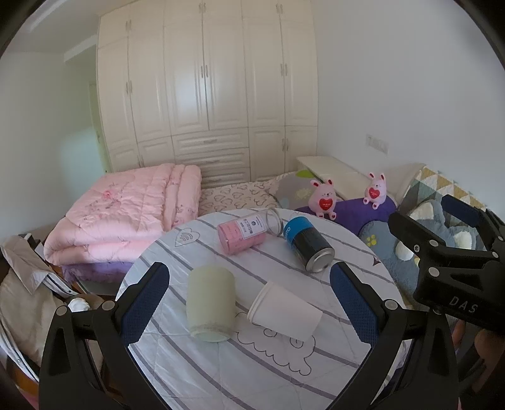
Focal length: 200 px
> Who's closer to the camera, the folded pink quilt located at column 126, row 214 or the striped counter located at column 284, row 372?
The striped counter.
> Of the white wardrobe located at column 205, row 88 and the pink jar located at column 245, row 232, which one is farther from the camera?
The white wardrobe.
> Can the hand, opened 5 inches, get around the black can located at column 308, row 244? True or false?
True.
